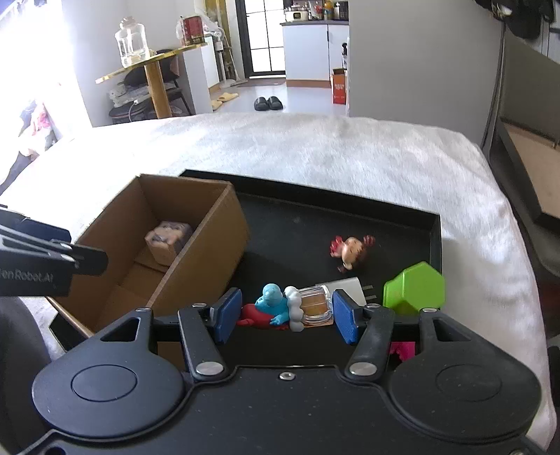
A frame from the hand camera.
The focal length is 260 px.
<question>How far is the surface at (154,306) from where the picture was taken (meters)? Number only.</question>
<answer>0.165</answer>
<question>What is the depth value of the surface at (412,36) (meters)? Number only.</question>
<answer>0.961</answer>
<question>The surface at (199,24) to the surface at (412,36), how far (meters)? Number only.</question>
<answer>1.049</answer>
<question>depth from camera for the surface at (199,24)
Use meters. Number only.</question>
<answer>0.799</answer>
<question>Which of the surface at (236,17) or the surface at (435,257) is the shorter distance from the camera?</question>
<answer>surface at (435,257)</answer>
<question>Straight-line distance, the surface at (435,257) to the surface at (120,258) (meters)? Number only.</question>
<answer>0.377</answer>
<question>Let me know the depth of the surface at (120,258). Use meters. Number only.</question>
<answer>0.277</answer>
